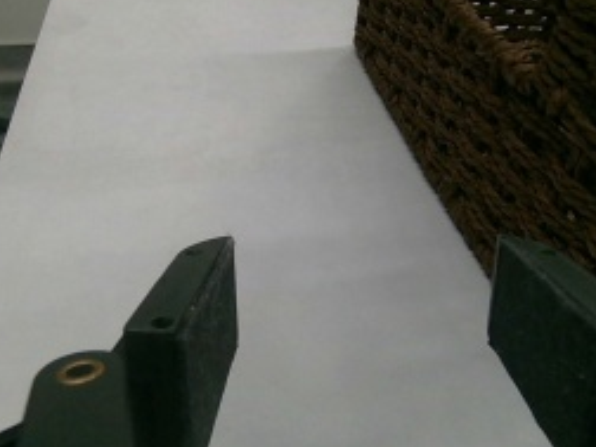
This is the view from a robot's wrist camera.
How far away does point (x=344, y=320) sit from the point where this was shot?
The camera is 17.9cm from point (x=344, y=320).
Measure how far point (x=476, y=266) and point (x=486, y=50) are from each other.
8.2cm or so.
please estimate depth for point (x=133, y=232)
Maybe 20.3cm.
Point (x=486, y=50) vs point (x=443, y=407), which is nearer the lens?
Point (x=443, y=407), by the look of it.
Along the viewing direction, how far away is point (x=476, y=266)?
Its depth is about 20.1cm.
